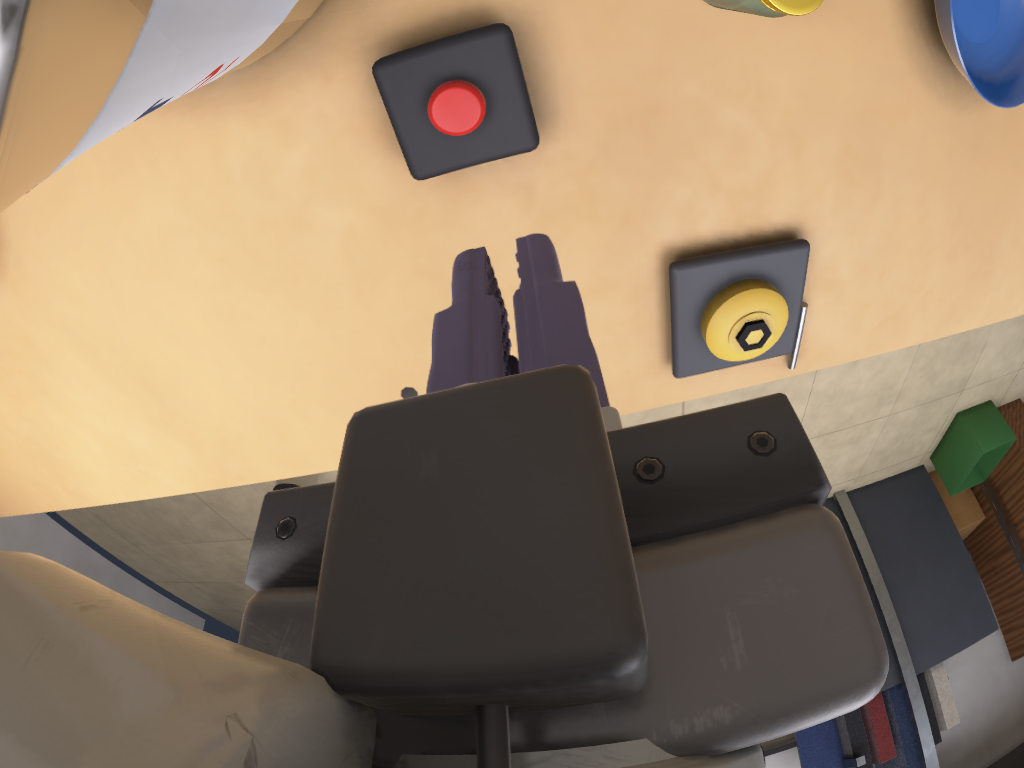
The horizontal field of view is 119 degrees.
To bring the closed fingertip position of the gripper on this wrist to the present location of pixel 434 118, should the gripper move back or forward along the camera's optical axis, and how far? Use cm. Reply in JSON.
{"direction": "forward", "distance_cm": 11.4}

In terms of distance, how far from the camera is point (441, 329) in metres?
0.120

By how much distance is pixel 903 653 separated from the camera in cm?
174.2

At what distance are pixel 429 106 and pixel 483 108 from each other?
0.033 metres

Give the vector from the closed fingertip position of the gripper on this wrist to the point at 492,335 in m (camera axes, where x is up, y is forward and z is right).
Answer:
(-0.023, -0.039, -0.004)

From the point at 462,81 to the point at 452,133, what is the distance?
3.4 centimetres

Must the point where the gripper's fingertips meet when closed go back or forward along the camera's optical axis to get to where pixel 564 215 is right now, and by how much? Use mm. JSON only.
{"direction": "forward", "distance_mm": 216}

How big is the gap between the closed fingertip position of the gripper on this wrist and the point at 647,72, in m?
0.248

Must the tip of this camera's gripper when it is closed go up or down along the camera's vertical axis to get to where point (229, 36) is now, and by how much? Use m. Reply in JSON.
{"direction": "up", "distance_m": 0.122}

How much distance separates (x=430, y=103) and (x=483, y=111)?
3.3cm

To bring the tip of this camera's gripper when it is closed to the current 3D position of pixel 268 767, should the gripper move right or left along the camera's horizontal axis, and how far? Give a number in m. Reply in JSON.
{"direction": "left", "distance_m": 0.016}

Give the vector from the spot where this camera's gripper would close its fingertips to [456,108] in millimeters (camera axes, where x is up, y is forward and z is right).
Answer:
(133, 111, -33)

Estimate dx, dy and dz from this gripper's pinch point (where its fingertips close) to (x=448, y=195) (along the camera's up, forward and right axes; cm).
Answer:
(10.9, 19.9, -4.8)

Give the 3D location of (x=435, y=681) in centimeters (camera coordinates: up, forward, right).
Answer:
(-2.5, 3.6, -0.6)

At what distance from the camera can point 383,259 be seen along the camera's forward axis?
0.389 metres

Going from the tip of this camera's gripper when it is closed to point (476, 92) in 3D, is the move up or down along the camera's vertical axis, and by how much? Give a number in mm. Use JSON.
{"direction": "up", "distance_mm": 142}

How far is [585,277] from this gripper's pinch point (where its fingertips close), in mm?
273

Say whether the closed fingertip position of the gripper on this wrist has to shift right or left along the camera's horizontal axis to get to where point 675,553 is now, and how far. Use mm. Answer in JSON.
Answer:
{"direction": "right", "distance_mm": 21}

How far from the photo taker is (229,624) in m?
3.834

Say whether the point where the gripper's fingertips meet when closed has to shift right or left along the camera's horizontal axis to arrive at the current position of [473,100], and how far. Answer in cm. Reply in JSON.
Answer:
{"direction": "left", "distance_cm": 2.3}
